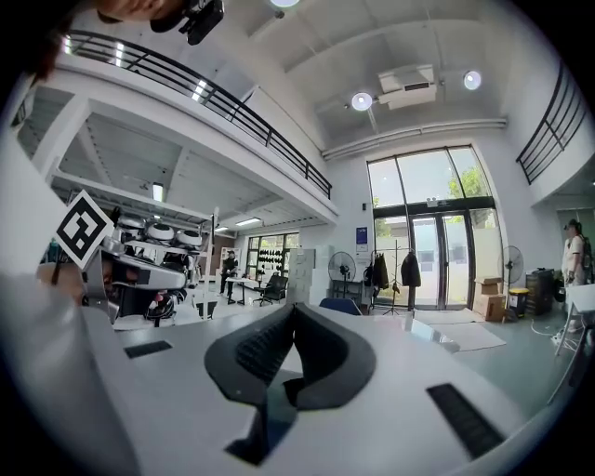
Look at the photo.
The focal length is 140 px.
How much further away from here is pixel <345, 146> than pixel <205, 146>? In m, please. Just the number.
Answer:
2.60
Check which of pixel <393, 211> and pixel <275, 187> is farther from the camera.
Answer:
pixel <393, 211>
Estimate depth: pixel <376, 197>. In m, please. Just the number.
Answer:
3.78
